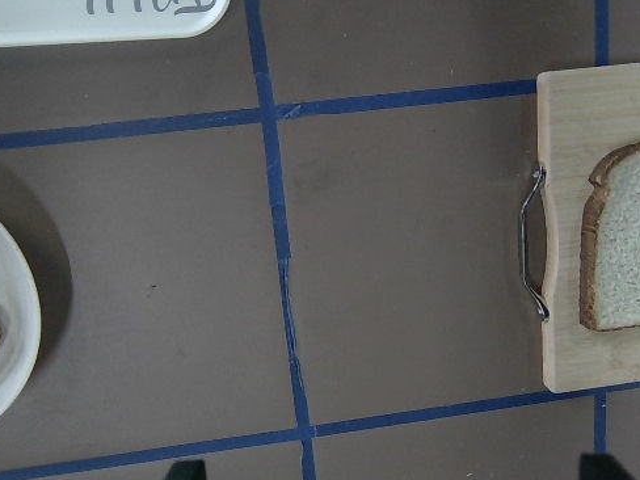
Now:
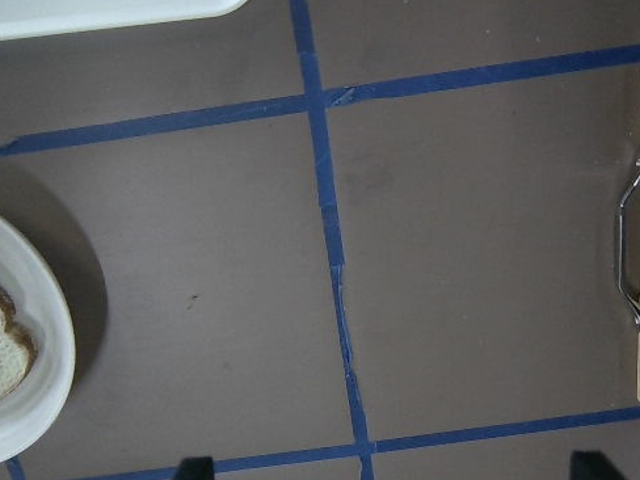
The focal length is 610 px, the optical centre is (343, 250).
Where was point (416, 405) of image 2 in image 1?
[352, 390]
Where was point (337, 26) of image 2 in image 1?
[288, 53]
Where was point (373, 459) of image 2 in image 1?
[313, 443]
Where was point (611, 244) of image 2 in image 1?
[516, 244]
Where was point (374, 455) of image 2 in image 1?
[314, 439]
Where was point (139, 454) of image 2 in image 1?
[92, 440]
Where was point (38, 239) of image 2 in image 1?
[10, 229]
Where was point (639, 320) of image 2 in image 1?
[541, 310]
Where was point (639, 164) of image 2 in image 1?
[535, 176]
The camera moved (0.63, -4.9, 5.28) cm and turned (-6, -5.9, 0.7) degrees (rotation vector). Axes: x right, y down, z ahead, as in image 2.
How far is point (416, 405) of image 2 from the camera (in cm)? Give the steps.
In image 1: (352, 390)
Lens distortion: small
Without the rotation = (352, 390) rotated by (6, 5.9, -0.7) degrees = (416, 324)
Shift in y = 324 - 405 = -81 px
Pixels from centre = 324 - 250 = 74 px
Depth = (focal length * move down - pixels from centre * move ahead) / shift = (610 * (-4.9) - 74 * 5.28) / (-81) = (-2989 - 390.72) / (-81) = -3379.72 / (-81) = 41.7 cm
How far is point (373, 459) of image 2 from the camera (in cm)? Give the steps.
In image 1: (313, 443)
Lens distortion: small
Without the rotation = (313, 443) rotated by (6, 5.9, -0.7) degrees = (378, 375)
Shift in y = 375 - 459 = -84 px
Pixels from centre = 375 - 250 = 125 px
Depth = (focal length * move down - pixels from centre * move ahead) / shift = (610 * (-4.9) - 125 * 5.28) / (-84) = (-2989 - 660) / (-84) = -3649 / (-84) = 43.4 cm
